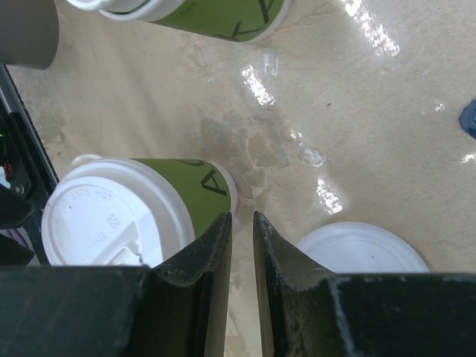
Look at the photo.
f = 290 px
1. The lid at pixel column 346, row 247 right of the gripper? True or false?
True
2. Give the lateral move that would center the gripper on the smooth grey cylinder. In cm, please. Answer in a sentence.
The left-right offset of the smooth grey cylinder with respect to the end effector is 25.1cm to the left.
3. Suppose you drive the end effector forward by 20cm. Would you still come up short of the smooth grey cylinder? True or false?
True
